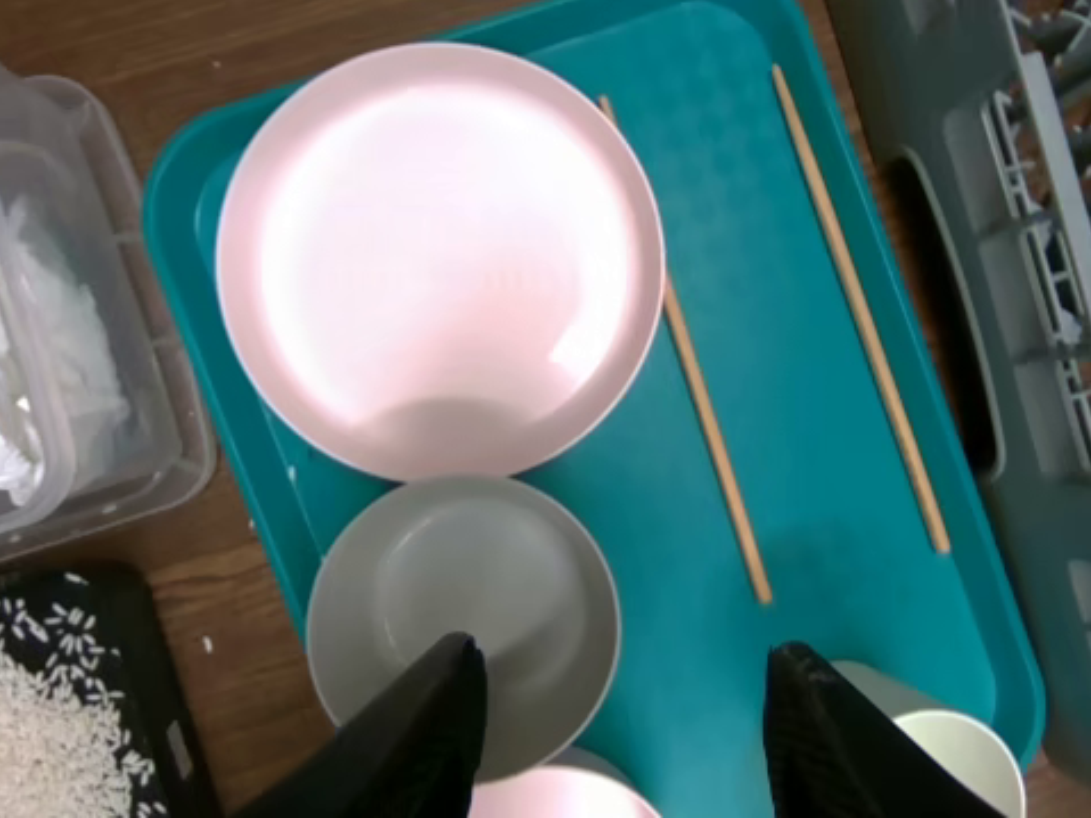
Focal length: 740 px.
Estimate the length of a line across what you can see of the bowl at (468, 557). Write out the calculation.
True size ≈ 12.1 cm
Edge pixels: (323, 561), (611, 676)
Size in pixels = √((611 - 323)² + (676 - 561)²) = 310 px
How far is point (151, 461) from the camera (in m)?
0.295
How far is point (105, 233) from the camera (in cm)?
30.4
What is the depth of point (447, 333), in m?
0.328
